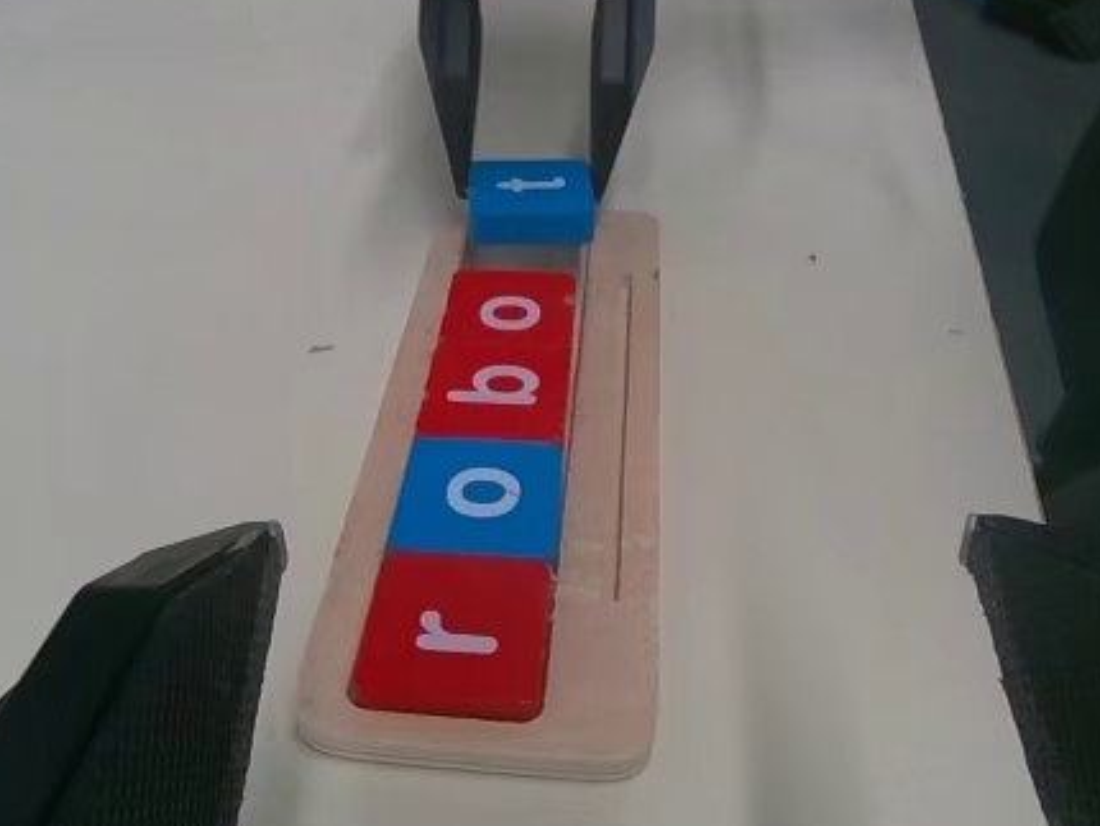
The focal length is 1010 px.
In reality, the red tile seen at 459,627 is 0.033 m wide.
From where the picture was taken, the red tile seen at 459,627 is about 0.180 m away.
